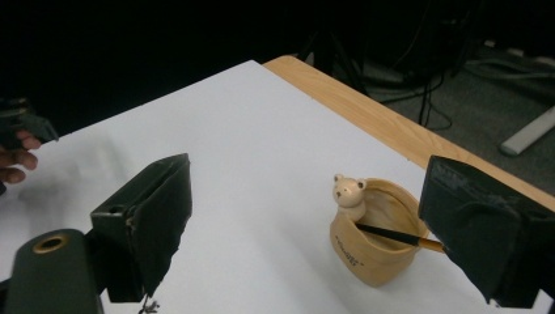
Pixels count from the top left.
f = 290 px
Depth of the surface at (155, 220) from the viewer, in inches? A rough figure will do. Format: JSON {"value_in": 3}
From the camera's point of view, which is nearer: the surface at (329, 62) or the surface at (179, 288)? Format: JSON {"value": "surface at (179, 288)"}
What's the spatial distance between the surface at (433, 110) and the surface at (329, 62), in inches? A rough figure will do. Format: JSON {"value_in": 24}
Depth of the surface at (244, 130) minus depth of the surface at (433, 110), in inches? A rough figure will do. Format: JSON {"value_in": -39}
